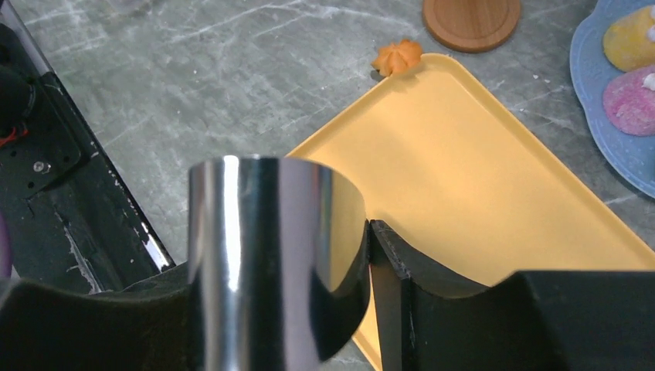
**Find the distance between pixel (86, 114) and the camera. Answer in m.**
around 0.339 meters

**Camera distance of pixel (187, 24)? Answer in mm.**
around 350 millimeters

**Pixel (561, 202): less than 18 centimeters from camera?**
nope

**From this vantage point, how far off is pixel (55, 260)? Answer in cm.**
around 30.4 centimeters

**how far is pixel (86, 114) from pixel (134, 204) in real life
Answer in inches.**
around 4.5 inches

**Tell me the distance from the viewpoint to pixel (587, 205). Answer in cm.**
around 27.1 centimeters

